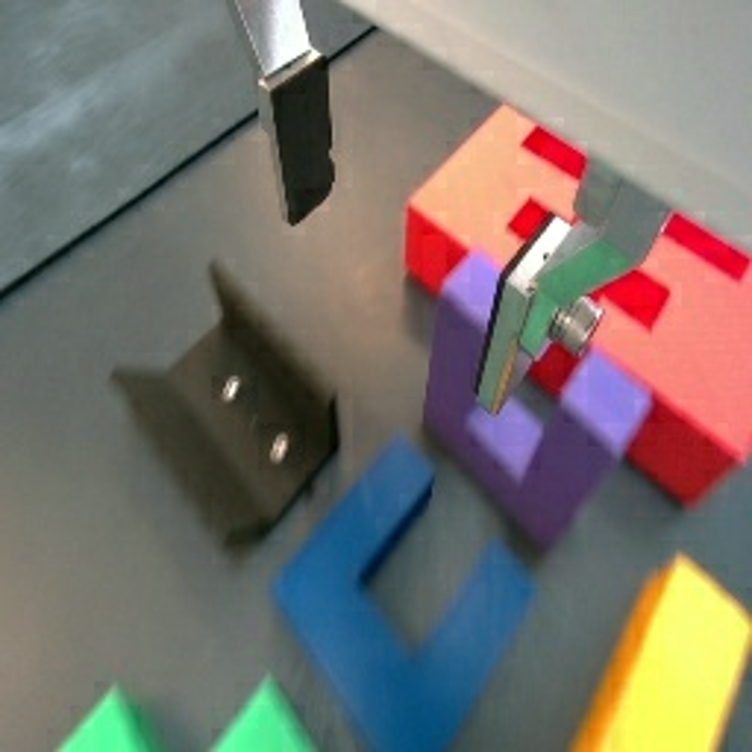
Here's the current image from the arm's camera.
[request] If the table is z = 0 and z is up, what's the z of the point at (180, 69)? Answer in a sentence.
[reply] Its height is 4.3 centimeters.
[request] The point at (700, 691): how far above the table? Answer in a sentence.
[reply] Its height is 3.7 centimeters.
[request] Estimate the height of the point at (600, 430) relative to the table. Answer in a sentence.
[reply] It's 9.9 centimeters up.
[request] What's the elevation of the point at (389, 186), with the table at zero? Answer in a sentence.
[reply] It's 0.0 centimeters up.
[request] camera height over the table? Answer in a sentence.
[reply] It's 27.0 centimeters up.
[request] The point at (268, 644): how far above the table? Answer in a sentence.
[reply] It's 0.0 centimeters up.
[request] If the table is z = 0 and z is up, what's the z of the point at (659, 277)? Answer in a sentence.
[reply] Its height is 5.4 centimeters.
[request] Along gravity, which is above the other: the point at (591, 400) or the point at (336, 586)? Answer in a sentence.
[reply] It's the point at (591, 400).
